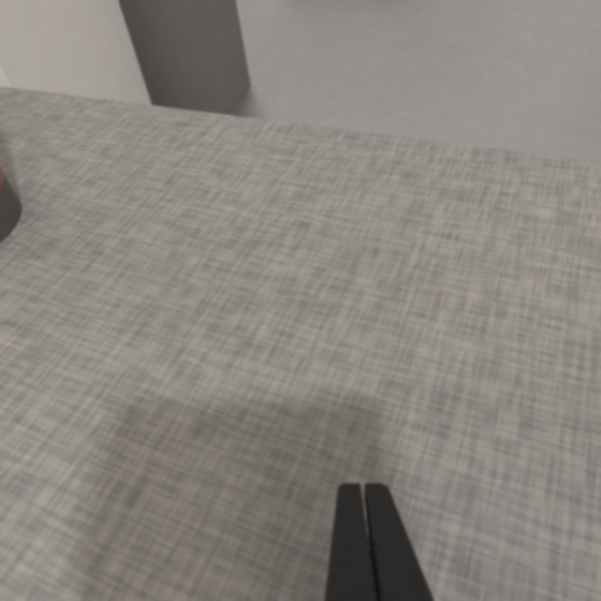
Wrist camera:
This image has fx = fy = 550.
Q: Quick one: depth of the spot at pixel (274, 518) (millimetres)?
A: Around 128 millimetres.
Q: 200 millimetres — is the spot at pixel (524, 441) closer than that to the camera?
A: yes
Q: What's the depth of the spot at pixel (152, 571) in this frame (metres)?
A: It's 0.123 metres away.
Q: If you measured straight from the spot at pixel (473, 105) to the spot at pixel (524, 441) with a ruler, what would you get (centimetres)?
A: It comes to 159.6 centimetres.
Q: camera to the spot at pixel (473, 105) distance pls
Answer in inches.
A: I'd say 61.1 inches.
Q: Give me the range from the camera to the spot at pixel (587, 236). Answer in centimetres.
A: Somewhere near 18.0 centimetres.
